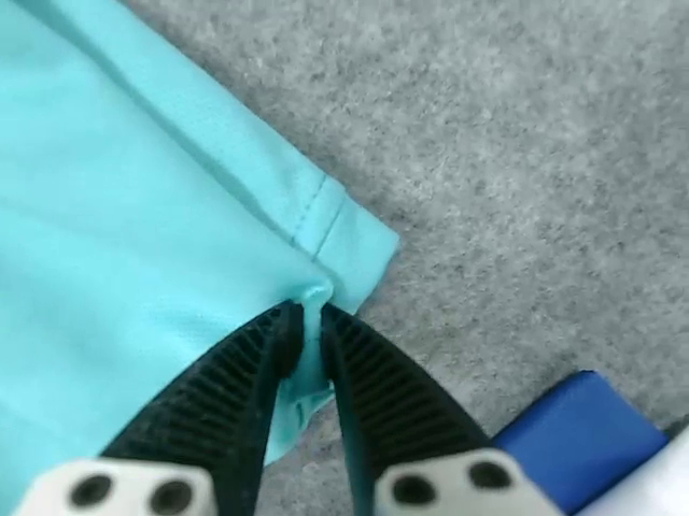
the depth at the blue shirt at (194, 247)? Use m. 0.129 metres.
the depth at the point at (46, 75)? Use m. 0.116 metres.
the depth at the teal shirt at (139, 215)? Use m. 0.126 metres.
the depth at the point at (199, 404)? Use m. 0.094 metres.
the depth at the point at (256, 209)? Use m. 0.128 metres.
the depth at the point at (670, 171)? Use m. 0.147 metres.
